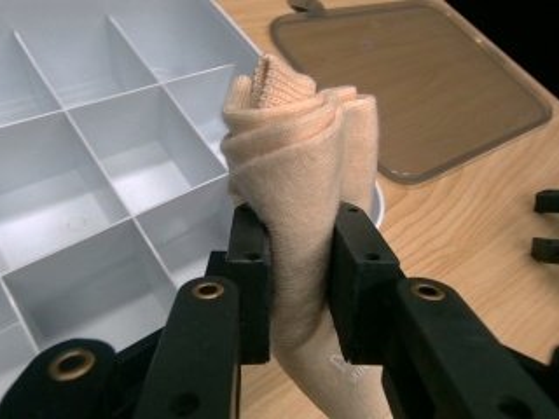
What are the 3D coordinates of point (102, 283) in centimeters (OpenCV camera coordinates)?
(-10.2, 4.3, 21.2)

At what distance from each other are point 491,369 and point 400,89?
1.318 ft

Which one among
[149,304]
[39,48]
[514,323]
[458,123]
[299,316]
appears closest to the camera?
[299,316]

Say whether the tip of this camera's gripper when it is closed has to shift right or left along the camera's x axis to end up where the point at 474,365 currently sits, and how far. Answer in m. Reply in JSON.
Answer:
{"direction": "right", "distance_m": 0.023}

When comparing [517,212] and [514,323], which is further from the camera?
[517,212]

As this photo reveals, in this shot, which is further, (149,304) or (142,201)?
(142,201)

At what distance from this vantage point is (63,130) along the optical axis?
21.2 cm

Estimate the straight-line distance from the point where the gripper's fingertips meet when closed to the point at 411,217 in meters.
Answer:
0.234

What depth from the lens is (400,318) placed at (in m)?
0.067

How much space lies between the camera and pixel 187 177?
0.264m

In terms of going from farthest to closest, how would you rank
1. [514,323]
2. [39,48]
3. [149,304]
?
1. [514,323]
2. [39,48]
3. [149,304]

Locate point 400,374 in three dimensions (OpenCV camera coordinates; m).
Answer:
(0.022, 0.030, 0.069)

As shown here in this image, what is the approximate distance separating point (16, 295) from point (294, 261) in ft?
0.504

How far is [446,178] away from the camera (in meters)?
0.362

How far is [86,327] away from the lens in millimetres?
201

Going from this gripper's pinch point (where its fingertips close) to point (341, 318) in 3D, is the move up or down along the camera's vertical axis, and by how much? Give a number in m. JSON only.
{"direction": "down", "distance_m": 0.017}

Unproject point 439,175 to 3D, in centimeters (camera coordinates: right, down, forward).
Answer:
(14.8, -3.2, 36.1)

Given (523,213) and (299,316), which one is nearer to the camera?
(299,316)

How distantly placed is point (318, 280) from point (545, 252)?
0.312m

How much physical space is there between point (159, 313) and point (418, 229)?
0.214 metres

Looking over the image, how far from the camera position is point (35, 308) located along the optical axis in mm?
191

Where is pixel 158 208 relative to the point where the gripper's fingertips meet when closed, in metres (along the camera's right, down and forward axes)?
(-0.067, -0.007, 0.081)

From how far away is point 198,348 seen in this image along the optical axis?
0.179ft

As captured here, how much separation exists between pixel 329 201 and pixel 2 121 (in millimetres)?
268

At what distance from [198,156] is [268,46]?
7.94 inches

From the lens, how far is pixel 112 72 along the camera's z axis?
0.942ft

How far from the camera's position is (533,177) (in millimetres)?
406
